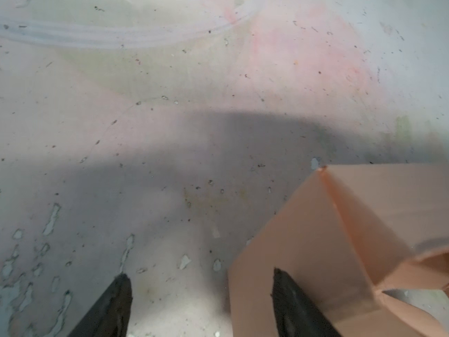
Euclidean distance to the paper box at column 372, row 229 from fingertips = 6.3 cm
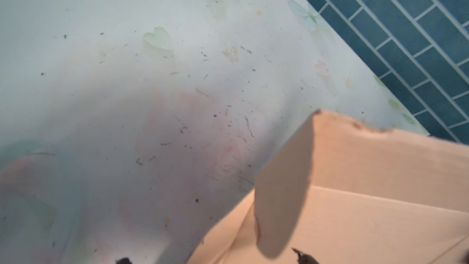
Euclidean distance to the paper box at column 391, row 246 from fingertips = 12.0 cm
